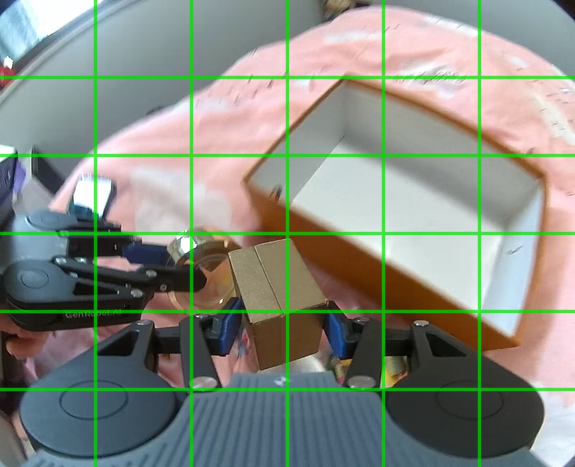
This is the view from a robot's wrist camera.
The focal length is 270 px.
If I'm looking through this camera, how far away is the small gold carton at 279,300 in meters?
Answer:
Approx. 0.118 m
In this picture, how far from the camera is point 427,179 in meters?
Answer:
Approx. 0.337 m
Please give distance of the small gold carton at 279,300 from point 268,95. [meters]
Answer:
Approx. 0.472 m
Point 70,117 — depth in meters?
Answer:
Approx. 0.862 m
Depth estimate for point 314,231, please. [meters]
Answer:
Approx. 0.229 m
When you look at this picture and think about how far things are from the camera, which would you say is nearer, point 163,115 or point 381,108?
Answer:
Point 381,108
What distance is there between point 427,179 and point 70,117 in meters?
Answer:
Approx. 1.410 m
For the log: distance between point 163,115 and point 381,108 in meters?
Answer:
Approx. 0.328 m
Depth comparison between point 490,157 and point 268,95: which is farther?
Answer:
Point 268,95
